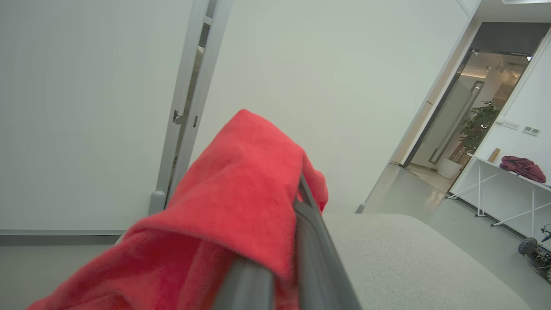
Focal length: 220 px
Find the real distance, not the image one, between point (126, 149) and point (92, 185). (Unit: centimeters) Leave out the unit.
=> 14.6
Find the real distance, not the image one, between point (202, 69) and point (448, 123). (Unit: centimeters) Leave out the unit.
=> 477.1
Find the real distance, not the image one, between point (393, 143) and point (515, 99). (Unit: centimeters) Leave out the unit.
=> 338.3
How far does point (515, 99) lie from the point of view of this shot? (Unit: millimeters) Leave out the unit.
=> 2900
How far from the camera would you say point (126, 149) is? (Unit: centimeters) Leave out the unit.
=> 61.4
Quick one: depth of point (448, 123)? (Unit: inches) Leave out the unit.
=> 154.7
